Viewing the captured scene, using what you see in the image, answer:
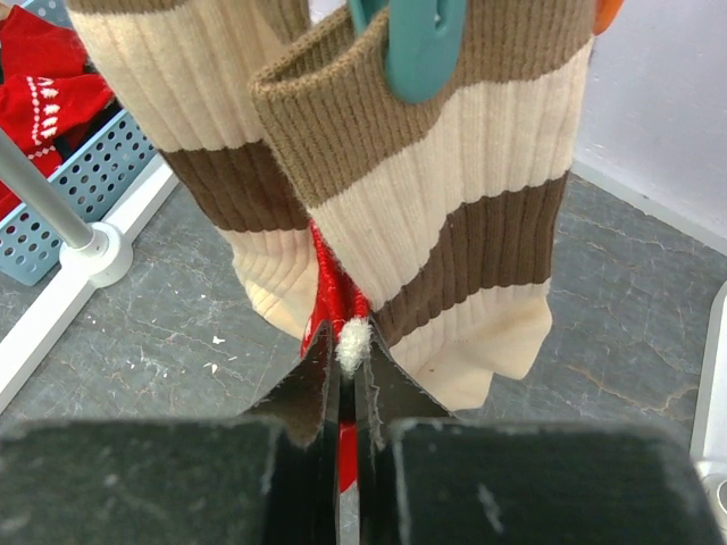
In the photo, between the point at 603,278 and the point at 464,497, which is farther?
the point at 603,278

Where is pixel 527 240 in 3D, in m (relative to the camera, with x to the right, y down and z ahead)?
(0.047, -0.009, 0.142)

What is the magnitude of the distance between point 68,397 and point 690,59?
57.6 cm

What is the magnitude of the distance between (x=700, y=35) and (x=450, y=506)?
46.3cm

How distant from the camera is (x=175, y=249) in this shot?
472 millimetres

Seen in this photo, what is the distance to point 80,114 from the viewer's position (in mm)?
439

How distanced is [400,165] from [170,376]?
0.376 metres

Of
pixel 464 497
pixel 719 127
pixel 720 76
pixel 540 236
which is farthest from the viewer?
pixel 719 127

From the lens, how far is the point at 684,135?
432 millimetres

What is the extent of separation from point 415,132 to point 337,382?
5.2 cm

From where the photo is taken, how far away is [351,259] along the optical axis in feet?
0.367

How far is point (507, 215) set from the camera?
0.437 feet

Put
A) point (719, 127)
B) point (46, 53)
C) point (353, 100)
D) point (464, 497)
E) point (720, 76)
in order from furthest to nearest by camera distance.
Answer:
point (46, 53)
point (719, 127)
point (720, 76)
point (353, 100)
point (464, 497)

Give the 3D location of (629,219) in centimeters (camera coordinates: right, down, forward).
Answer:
(25.6, -5.1, 47.4)

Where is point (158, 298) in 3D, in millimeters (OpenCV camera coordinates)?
(-189, 24, 449)

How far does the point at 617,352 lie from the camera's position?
416mm

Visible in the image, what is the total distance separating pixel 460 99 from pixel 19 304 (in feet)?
1.607

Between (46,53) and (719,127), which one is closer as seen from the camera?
(719,127)

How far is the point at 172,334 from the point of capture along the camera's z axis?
1.419ft

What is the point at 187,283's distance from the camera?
45.5 centimetres

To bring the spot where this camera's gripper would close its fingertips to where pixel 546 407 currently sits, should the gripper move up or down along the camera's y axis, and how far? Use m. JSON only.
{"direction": "down", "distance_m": 0.091}

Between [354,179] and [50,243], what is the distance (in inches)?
17.76

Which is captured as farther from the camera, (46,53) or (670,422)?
(46,53)

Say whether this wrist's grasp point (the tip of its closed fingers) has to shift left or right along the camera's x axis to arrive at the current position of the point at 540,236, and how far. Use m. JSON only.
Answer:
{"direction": "right", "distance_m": 0.055}

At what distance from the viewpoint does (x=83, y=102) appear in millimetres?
445

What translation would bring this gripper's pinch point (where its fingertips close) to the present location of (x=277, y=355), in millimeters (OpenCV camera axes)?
(-70, 55, 272)

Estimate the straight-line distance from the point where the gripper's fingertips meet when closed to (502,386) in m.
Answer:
0.292
